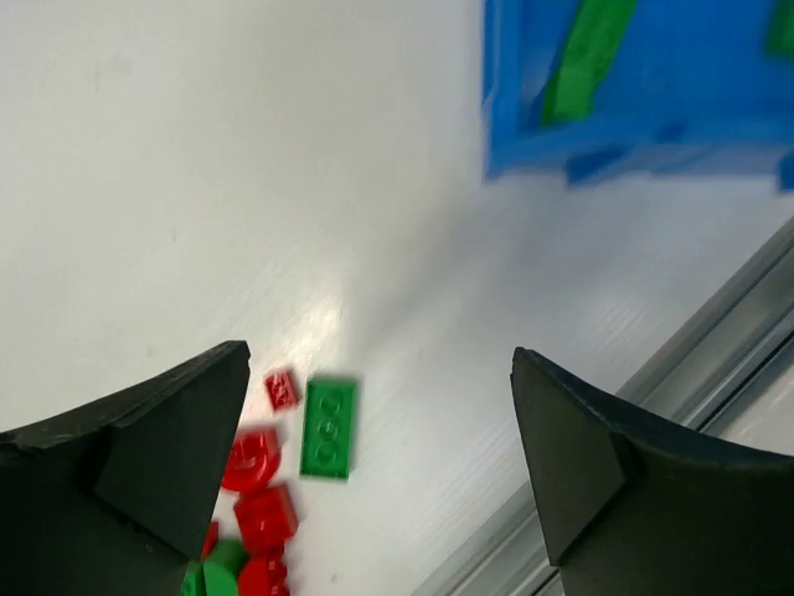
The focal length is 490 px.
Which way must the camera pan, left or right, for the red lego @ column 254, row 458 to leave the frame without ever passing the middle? right
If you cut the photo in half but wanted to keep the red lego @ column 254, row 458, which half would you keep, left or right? left
